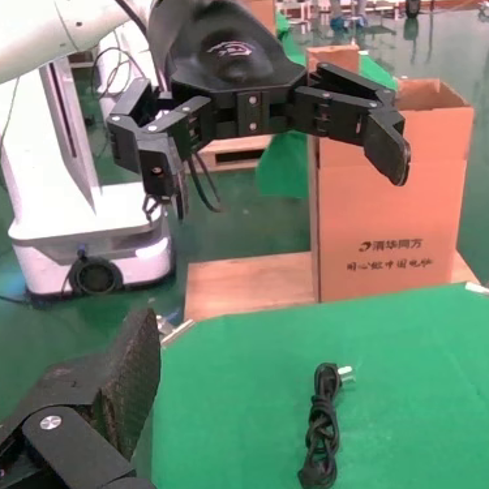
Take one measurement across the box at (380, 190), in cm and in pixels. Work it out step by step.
Real span ~ 42.2 cm
Edge pixels: (311, 190), (463, 190)
Apparent span = 463 - 311 = 152 px
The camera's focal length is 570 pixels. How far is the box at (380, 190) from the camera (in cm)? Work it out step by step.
Depth = focal length * real span / apparent span = 570 * 42.2 / 152 = 158.2 cm
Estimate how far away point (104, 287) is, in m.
2.215
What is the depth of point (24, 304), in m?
2.216
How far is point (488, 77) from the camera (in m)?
3.982
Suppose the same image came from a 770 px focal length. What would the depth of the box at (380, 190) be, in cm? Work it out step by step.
Depth = focal length * real span / apparent span = 770 * 42.2 / 152 = 213.8 cm
